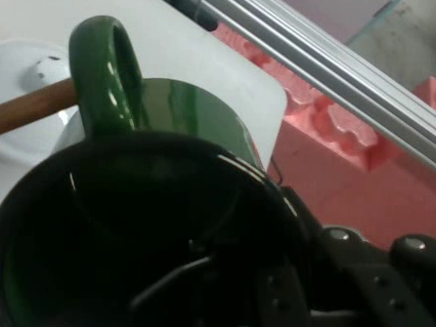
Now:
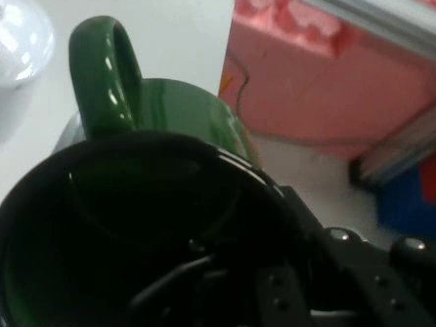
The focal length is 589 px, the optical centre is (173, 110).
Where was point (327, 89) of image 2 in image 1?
[351, 199]
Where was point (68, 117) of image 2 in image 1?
hidden
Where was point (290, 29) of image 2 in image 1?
[326, 133]
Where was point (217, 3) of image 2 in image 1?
[267, 99]
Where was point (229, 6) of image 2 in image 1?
[278, 105]
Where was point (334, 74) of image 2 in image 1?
[362, 186]
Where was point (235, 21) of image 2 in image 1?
hidden
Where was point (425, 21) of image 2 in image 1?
out of view
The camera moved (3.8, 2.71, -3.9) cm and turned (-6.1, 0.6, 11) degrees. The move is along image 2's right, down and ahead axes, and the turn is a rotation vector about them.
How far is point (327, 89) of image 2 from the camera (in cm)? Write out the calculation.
Same point in image 1: (351, 199)
Lens distortion: small
With the camera's turn undone = (351, 199) rotated by (6.1, -0.6, -11) degrees = (351, 101)
Disparity in x = 351 - 327 = 24 px
Pixels from centre = 351 - 173 = 178 px
Depth = (focal length × move right - pixels from centre × move ahead) / disparity = (589 × 3.8 - 178 × (-3.9)) / 24 = (2238.2 - (-694.2)) / 24 = 2932.4 / 24 = 122.2 cm
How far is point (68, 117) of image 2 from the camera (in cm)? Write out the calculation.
Same point in image 1: hidden, so can't triangulate
Depth ≈ 56.9 cm
